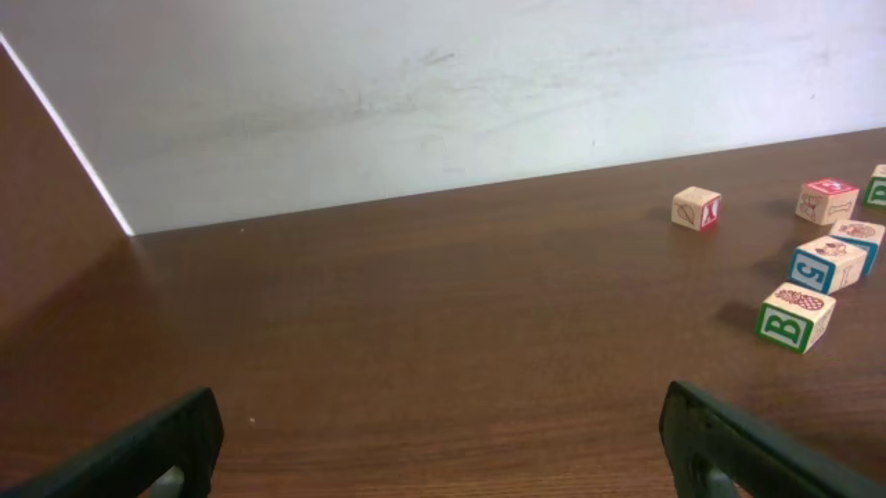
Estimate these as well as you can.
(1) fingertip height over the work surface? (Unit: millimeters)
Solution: around 170 mm
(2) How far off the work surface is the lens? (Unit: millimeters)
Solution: around 246 mm
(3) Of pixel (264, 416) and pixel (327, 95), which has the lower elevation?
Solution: pixel (264, 416)
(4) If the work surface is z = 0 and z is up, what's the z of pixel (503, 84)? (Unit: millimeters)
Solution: around 127 mm
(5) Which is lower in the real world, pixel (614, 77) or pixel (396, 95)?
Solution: pixel (614, 77)
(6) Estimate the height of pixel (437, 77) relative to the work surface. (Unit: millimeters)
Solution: around 149 mm
